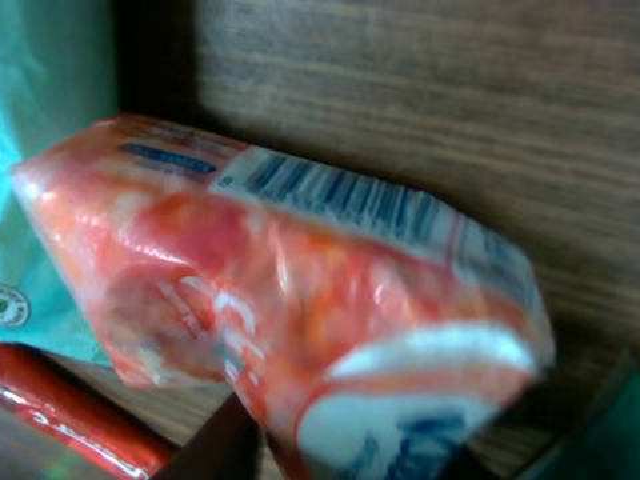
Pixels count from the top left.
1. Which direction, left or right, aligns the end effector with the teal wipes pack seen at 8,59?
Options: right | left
left
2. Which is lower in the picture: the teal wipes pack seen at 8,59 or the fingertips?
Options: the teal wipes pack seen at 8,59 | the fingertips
the fingertips
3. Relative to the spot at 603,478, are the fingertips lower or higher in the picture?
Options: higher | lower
higher
